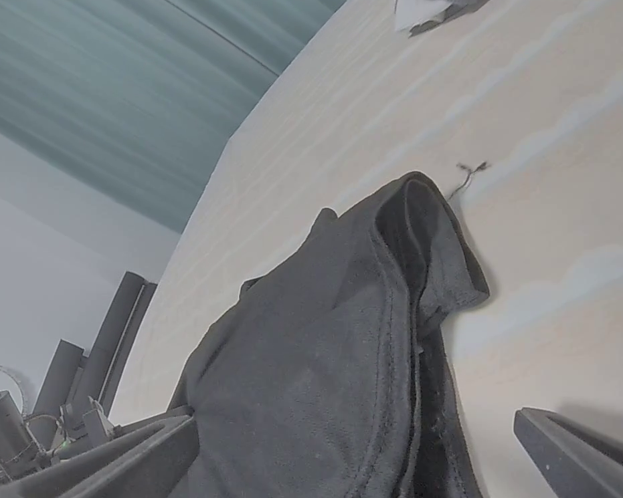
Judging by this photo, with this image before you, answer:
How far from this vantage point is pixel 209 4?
4.485 feet

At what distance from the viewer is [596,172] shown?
0.110 meters

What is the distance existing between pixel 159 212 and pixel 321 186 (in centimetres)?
254.8

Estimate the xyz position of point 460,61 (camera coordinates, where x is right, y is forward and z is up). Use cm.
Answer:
(11.4, 23.4, 14.7)

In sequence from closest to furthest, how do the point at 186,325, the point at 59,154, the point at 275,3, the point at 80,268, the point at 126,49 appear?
the point at 186,325
the point at 275,3
the point at 126,49
the point at 59,154
the point at 80,268

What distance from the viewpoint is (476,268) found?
0.140 meters

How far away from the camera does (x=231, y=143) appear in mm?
1398

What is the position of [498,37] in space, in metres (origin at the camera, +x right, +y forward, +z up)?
(0.133, 0.206, 0.155)

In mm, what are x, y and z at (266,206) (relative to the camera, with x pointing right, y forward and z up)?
(-61, 469, 57)

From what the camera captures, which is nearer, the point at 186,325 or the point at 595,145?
the point at 595,145

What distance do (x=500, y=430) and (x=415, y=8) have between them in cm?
36.6

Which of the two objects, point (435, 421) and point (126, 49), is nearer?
point (435, 421)

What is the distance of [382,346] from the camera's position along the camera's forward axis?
5.36 inches

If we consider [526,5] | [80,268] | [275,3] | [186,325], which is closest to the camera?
[526,5]

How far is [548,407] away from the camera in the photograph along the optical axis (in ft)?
0.298

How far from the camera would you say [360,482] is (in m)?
0.106

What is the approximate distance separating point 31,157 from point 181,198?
1263 mm

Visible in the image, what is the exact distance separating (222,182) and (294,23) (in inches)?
37.43

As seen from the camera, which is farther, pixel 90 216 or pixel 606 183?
pixel 90 216

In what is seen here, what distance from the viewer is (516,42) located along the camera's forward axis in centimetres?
18.6

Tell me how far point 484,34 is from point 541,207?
0.594 feet

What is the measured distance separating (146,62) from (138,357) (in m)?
1.557

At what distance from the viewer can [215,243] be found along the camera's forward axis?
0.642 m
